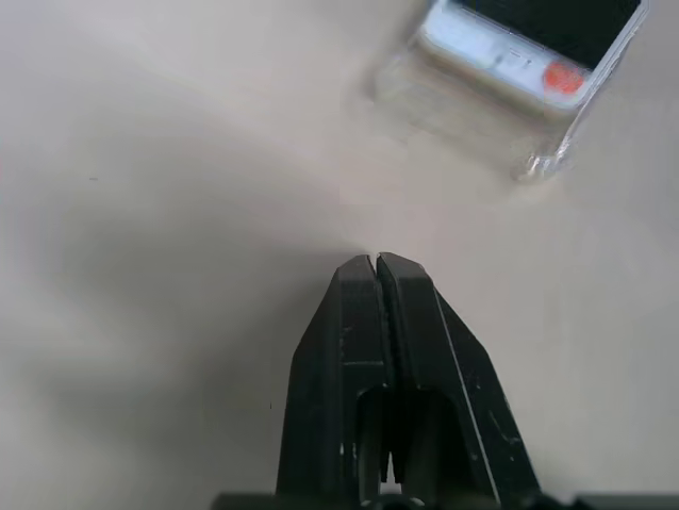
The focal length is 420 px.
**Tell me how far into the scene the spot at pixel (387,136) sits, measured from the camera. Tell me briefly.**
4.5 inches or so.

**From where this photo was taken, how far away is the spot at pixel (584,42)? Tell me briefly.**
It's roughly 4.2 inches from the lens.

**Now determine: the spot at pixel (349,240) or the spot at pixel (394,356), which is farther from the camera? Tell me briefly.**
It's the spot at pixel (349,240).

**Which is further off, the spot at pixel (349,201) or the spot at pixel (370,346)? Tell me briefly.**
The spot at pixel (349,201).

